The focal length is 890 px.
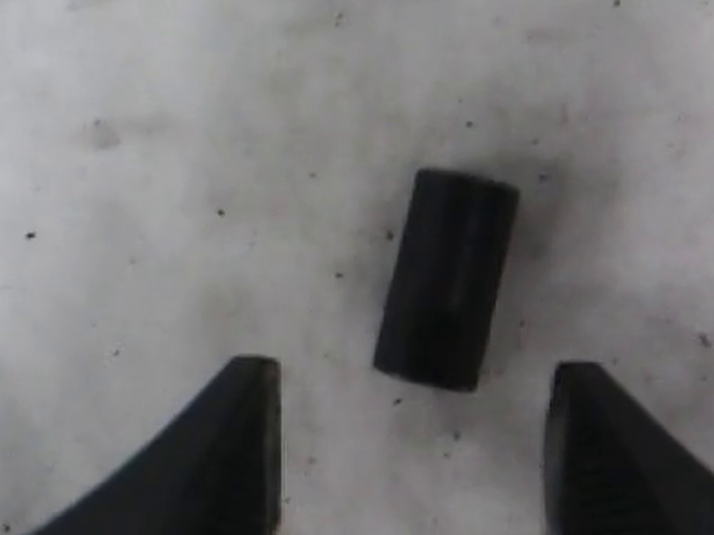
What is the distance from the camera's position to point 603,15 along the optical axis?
14.7 centimetres

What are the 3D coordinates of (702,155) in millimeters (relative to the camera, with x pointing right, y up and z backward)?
(57, 18, -143)

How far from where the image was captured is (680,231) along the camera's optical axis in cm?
14.4

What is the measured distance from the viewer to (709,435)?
142 mm

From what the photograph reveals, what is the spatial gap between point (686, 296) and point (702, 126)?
1.10 inches

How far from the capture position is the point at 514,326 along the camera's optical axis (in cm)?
15.0

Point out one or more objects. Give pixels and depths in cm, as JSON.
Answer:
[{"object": "short black cylindrical metal sleeve", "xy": [449, 280], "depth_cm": 13.9}]

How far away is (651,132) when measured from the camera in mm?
145

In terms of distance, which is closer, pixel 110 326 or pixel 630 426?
pixel 630 426

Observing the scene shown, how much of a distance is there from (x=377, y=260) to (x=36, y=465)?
7.3 cm

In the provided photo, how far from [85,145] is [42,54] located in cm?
2.0

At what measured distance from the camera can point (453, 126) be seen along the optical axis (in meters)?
0.153

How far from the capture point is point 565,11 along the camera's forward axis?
14.9 cm

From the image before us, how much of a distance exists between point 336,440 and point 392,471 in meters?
0.011

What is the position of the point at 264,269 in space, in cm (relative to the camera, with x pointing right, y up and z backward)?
(-1.7, 0.0, -16.1)

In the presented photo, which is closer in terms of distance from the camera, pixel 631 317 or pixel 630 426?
pixel 630 426

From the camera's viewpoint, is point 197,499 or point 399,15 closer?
point 197,499

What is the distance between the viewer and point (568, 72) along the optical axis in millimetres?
148
